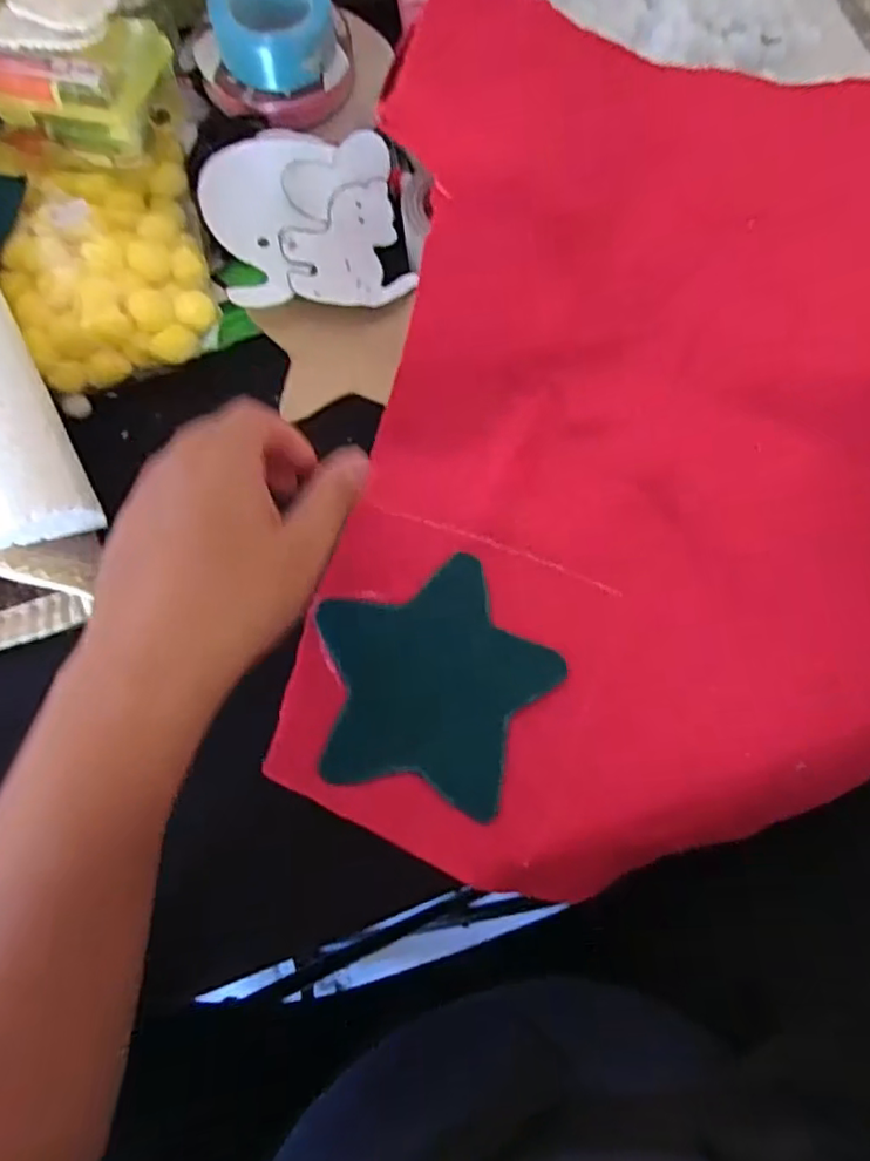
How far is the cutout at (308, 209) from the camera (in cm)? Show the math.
Edges: (200, 213), (397, 214)
Physical span ≈ 11.4 cm
Span in pixels = sqrt((397 - 200)^2 + (214 - 213)^2) = 197 px
Focal length ≈ 690 px
Depth = focal length * physical span / span in pixels = 690 * 11.4 / 197 = 39.9 cm
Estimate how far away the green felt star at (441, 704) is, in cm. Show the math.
Edges: (470, 555), (470, 820)
Physical span ≈ 12.6 cm
Span in pixels = 820 - 555 = 265 px
Depth = focal length * physical span / span in pixels = 690 * 12.6 / 265 = 32.8 cm
